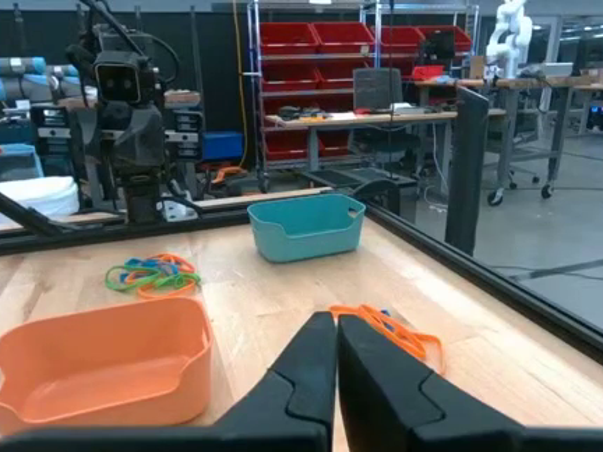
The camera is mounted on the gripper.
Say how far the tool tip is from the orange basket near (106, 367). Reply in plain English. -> 0.331 meters from the fingertips.
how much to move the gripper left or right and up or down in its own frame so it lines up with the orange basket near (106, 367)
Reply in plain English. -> The gripper should go 0.169 meters left and 0.169 meters down.
